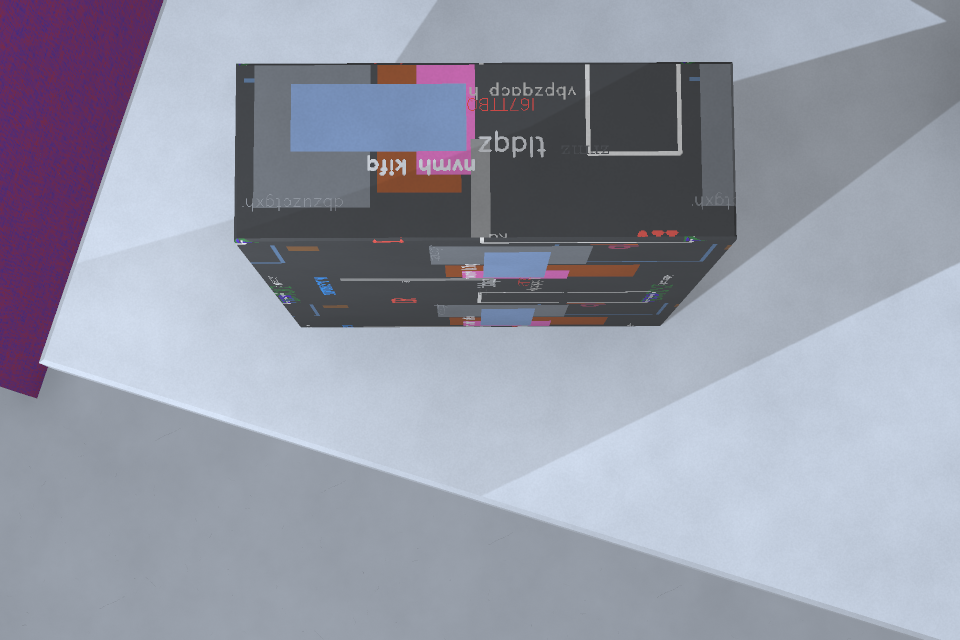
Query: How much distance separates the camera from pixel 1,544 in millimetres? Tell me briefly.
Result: 1578 mm or so.
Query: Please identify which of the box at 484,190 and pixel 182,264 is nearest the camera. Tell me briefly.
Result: The nearer one is the box at 484,190.
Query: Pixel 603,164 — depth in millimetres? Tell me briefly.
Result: Pixel 603,164 sits about 526 mm away.
